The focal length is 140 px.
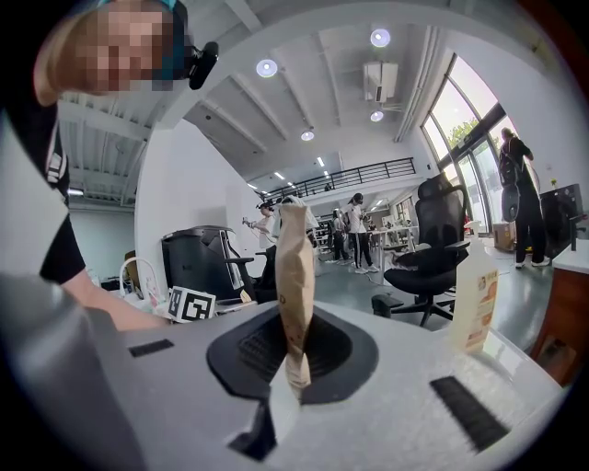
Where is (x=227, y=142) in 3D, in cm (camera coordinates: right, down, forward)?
(-304.2, -403.4, 519.2)

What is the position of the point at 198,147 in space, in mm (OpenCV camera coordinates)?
(-2112, -1834, 2358)

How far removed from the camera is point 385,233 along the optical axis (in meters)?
1.656

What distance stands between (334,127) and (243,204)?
5764 mm

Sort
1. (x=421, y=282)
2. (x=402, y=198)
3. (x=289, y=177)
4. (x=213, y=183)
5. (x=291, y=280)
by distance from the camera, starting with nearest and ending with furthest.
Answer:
(x=291, y=280), (x=421, y=282), (x=213, y=183), (x=402, y=198), (x=289, y=177)

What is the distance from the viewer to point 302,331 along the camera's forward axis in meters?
0.079

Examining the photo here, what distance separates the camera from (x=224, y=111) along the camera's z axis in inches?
152.16

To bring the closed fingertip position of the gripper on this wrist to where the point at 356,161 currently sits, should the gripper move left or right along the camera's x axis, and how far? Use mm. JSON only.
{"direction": "right", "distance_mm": 2581}

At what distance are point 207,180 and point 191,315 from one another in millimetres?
3153

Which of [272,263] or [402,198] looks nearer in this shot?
[272,263]

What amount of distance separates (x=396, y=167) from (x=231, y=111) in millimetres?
6772

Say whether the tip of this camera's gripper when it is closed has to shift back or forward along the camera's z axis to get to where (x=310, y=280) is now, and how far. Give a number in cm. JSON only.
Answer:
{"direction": "back", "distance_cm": 3.2}

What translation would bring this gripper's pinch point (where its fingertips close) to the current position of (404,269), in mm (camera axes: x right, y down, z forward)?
(830, 234, 767)

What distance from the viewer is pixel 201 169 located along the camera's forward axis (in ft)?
7.920

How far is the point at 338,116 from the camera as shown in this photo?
15.056 feet

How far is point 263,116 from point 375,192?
5479 mm

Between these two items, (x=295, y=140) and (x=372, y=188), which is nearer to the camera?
(x=372, y=188)

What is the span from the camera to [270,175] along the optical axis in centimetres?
731.1

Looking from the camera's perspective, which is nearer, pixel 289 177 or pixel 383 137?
pixel 383 137

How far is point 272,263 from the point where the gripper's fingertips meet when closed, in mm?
1031

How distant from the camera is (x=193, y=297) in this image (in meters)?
0.216

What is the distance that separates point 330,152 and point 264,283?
6287 mm

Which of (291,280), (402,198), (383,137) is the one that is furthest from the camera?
(402,198)

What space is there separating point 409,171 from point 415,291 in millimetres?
5847

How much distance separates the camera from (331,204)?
589.1 centimetres

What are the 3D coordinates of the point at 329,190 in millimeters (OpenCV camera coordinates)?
(1406, -1708, 5501)

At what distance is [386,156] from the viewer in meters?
4.660
